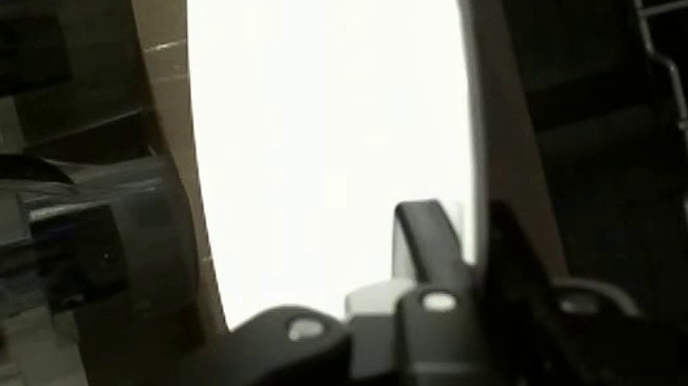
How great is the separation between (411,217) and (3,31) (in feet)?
2.15

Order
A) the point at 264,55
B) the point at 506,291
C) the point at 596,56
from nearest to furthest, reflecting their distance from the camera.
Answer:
1. the point at 506,291
2. the point at 264,55
3. the point at 596,56

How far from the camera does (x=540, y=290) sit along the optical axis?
140 mm

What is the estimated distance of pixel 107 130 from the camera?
2.662ft

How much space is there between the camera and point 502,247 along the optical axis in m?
0.16

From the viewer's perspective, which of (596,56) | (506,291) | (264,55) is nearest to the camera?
(506,291)

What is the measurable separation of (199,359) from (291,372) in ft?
0.04

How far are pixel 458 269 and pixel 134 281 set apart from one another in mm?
655

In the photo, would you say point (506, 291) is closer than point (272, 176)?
Yes

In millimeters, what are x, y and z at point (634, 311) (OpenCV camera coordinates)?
(39, 16, 131)

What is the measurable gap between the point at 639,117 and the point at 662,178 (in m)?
0.03

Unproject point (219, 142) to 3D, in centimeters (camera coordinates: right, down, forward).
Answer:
(-4.3, -1.7, 32.4)

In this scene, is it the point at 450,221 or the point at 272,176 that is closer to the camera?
the point at 450,221

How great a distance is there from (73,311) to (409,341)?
2.286 feet

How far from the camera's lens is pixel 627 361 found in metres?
0.12

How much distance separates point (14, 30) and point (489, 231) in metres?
0.66

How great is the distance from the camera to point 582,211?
0.45 m

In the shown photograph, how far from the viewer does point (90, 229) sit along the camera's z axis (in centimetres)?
74.6

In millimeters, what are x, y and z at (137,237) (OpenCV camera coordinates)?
(-167, 36, 760)

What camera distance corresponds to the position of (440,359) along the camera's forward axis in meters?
0.12

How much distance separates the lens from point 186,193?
2.474 ft

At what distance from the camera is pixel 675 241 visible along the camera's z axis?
466mm
